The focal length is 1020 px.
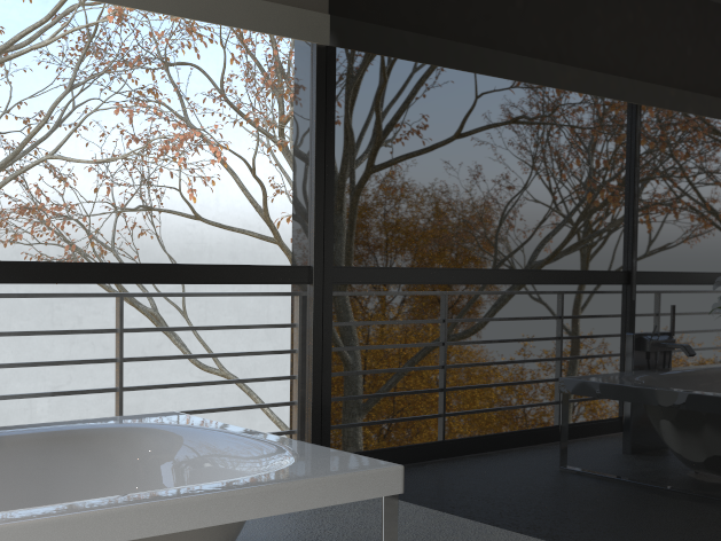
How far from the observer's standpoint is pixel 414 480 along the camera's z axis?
4.61 meters

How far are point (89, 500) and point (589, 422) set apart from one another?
211 cm

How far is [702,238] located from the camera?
139 inches

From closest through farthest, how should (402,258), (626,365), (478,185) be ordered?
(626,365)
(478,185)
(402,258)

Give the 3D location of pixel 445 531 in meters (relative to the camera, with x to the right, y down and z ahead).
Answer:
(0.35, 1.07, 4.14)

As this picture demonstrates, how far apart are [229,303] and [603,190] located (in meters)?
3.44

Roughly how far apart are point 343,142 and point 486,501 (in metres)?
1.88

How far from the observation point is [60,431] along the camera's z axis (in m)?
3.49

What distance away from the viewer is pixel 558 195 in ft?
13.1

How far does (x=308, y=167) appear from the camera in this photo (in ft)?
31.8

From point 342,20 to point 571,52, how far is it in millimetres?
1457

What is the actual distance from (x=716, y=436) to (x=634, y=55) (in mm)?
1390

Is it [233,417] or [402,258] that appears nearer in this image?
[402,258]

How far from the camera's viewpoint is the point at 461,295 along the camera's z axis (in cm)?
440

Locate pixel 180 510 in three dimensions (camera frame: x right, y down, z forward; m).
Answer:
(-0.44, 0.59, 2.46)

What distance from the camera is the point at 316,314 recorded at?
5.12m

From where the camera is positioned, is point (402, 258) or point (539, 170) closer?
point (539, 170)

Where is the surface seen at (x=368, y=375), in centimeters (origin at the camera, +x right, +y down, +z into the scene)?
(4, 50, 486)

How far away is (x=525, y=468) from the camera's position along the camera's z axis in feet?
13.5

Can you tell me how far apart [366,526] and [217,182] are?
3.19 m

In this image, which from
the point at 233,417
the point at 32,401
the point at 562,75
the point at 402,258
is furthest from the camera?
the point at 233,417

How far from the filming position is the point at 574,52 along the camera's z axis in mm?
3956

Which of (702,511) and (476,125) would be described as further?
(476,125)
